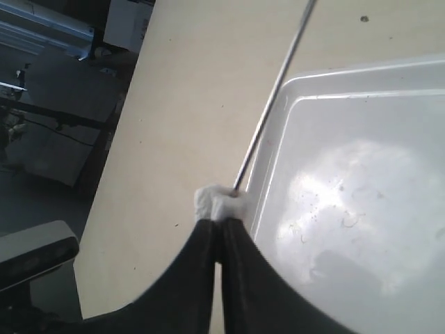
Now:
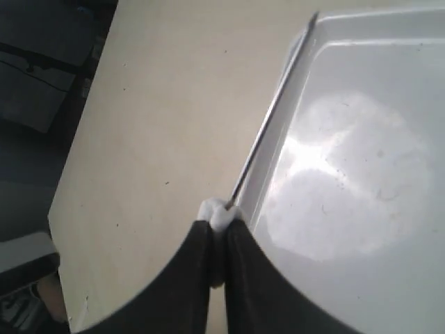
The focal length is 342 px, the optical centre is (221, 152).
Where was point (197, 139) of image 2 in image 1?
[201, 184]
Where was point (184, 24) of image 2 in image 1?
[190, 84]
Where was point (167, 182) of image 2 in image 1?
[176, 225]
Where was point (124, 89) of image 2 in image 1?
[141, 142]
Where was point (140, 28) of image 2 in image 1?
[154, 89]
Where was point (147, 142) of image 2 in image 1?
[160, 189]
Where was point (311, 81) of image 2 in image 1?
[288, 129]
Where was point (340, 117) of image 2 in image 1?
[311, 158]
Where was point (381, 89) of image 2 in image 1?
[340, 134]
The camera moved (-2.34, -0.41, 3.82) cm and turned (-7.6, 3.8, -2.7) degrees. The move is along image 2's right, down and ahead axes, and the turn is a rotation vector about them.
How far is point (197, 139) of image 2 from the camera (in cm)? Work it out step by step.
In image 1: (201, 184)
Lens distortion: small
With the camera's turn undone = (201, 184) rotated by (7.6, -3.8, 2.7) degrees = (178, 137)
Parallax in x = 178 - 197 = -19 px
Pixels from centre = 178 - 221 = -43 px
Depth = (focal length × move right - pixels from centre × move ahead) / parallax = (342 × (-2.34) - (-43) × 3.82) / (-19) = (-800.28 - (-164.26)) / (-19) = -636.02 / (-19) = 33.5 cm
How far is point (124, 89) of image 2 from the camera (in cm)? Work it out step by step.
In image 1: (141, 142)
Lens distortion: small
With the camera's turn undone = (141, 142) rotated by (7.6, -3.8, 2.7) degrees = (117, 91)
Parallax in x = 117 - 124 = -7 px, too small to triangulate
Depth by eye ≈ 54.3 cm
